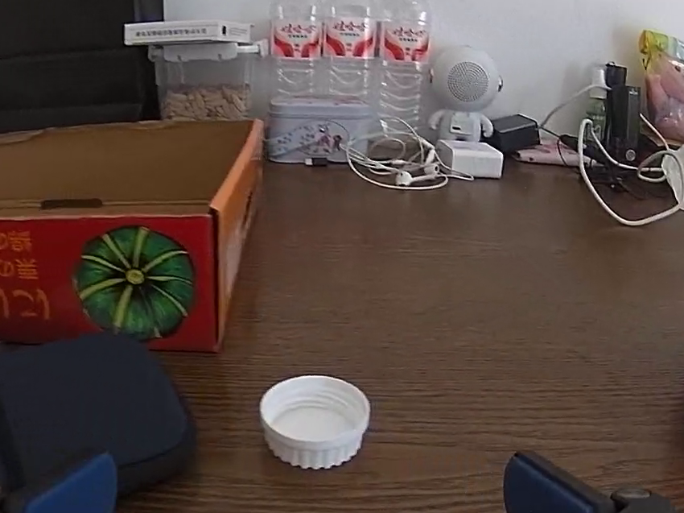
State whether the box at (x=116, y=228) lies to the right or left of the white bottle cap at (x=312, y=416) as seen in the image. left
Does the white bottle cap at (x=312, y=416) have a width smaller than 60 mm? True or false? True
To get the box at (x=116, y=228) onto the white bottle cap at (x=312, y=416), is the required image direction down or up? down
